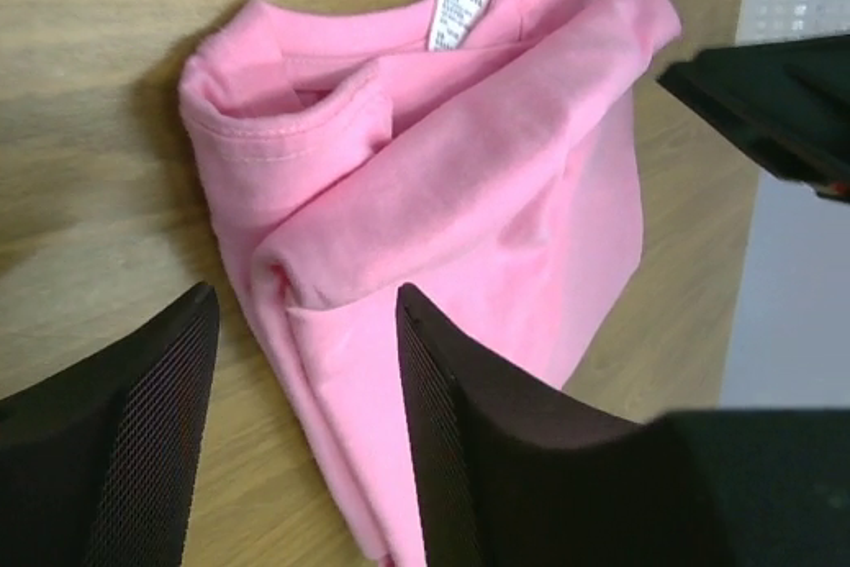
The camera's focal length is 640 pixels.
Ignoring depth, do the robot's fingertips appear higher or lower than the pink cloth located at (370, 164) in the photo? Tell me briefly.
The robot's fingertips are lower in the photo.

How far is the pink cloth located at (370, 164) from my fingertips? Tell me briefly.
The fingertips are 2.4 inches from the pink cloth.

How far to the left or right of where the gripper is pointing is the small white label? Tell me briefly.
Just about 2.3 inches right.

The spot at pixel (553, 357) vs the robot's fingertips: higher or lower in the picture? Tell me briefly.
The spot at pixel (553, 357) is lower in the picture.

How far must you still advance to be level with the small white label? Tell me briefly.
It's 5.6 inches.

